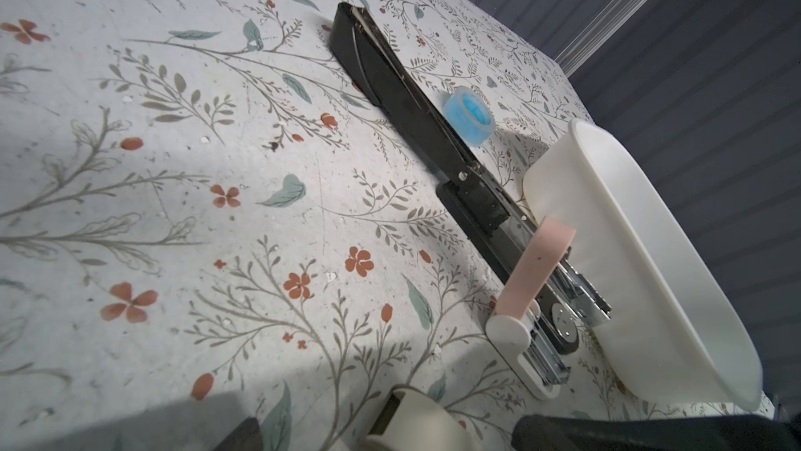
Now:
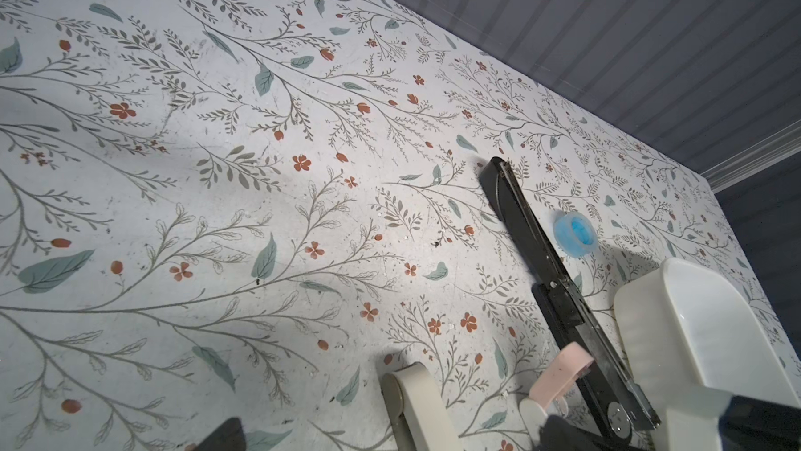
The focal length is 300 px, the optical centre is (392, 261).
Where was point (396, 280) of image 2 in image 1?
[196, 220]
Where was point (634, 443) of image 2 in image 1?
[581, 344]
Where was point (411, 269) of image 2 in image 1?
[227, 195]
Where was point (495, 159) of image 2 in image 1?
[343, 6]
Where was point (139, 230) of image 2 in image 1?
out of view
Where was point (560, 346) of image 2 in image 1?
[487, 257]
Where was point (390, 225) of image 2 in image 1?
[161, 118]
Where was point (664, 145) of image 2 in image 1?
[521, 30]
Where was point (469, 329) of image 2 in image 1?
[363, 272]
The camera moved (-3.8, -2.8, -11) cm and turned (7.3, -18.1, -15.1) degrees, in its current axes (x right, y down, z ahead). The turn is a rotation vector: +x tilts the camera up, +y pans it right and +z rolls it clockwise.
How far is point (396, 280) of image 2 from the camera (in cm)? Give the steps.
Match in image 1: (196, 220)
Lens distortion: small
Without the rotation = (196, 220) rotated by (-7.3, 18.1, 15.1) degrees = (322, 230)
Parallax in x = 322 - 396 = -74 px
Pixels from centre = 322 - 392 = -70 px
Depth = (focal length * move right - pixels from centre * move ahead) / parallax = (300 * (-3.8) - (-70) * (-11)) / (-74) = (-1140 - 770) / (-74) = -1910 / (-74) = 25.8 cm
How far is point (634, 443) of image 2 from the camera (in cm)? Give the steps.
Match in image 1: (581, 344)
Lens distortion: small, but non-square pixels can throw off triangulation
Estimated depth ≈ 28.8 cm
